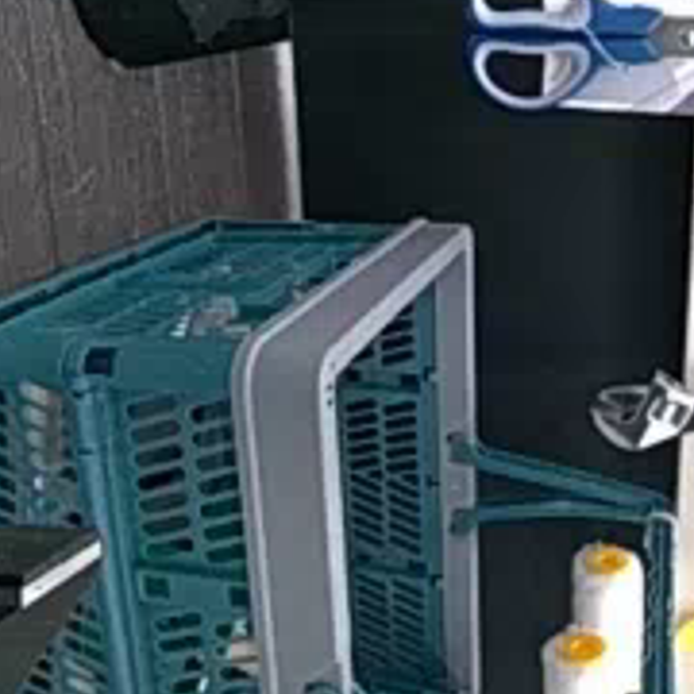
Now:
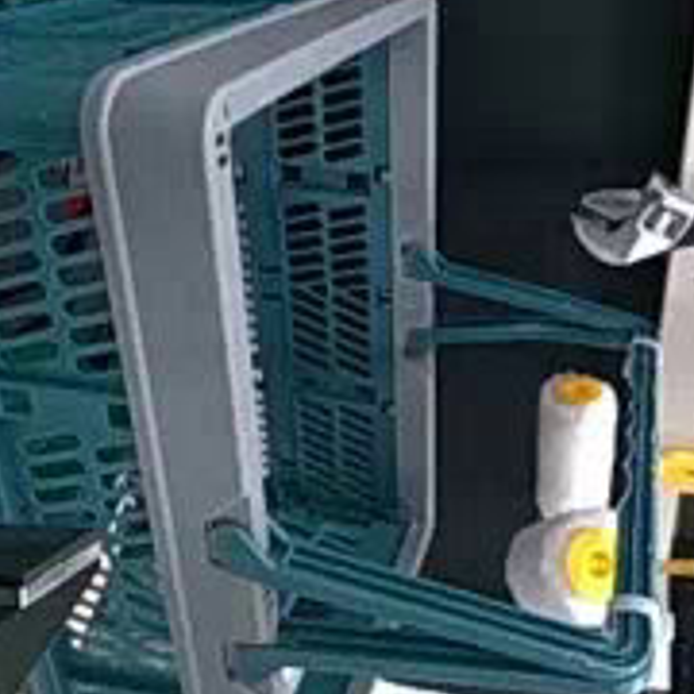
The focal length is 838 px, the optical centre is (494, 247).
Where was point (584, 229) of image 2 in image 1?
[602, 419]
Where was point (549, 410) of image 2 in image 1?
[581, 580]
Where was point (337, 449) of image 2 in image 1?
[390, 621]
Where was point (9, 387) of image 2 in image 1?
[151, 575]
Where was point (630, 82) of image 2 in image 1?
[637, 283]
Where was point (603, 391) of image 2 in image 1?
[629, 560]
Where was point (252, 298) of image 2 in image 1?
hidden
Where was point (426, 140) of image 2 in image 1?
[466, 346]
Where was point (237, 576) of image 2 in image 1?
out of view
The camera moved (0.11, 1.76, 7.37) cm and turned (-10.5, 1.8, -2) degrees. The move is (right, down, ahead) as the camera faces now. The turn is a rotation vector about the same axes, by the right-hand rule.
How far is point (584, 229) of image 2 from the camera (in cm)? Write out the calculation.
Match in image 1: (602, 419)
Lens distortion: small
Corrected for the turn = (602, 419) rotated by (10.5, -1.8, 2) degrees = (570, 266)
Parallax in y = 266 - 229 = 37 px
Pixels from centre = 266 - 247 = 19 px
Depth = (focal length * move down - pixels from centre * move ahead) / parallax = (838 * 1.76 - 19 * 7.37) / 37 = (1474.88 - 140.03) / 37 = 1334.85 / 37 = 36.1 cm
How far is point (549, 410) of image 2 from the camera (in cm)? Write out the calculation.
Match in image 1: (581, 580)
Lens distortion: small
Corrected for the turn = (581, 580) rotated by (10.5, -1.8, 2) degrees = (542, 414)
Parallax in x = 542 - 549 = -7 px, too small to triangulate
Depth by eye: about 44.8 cm
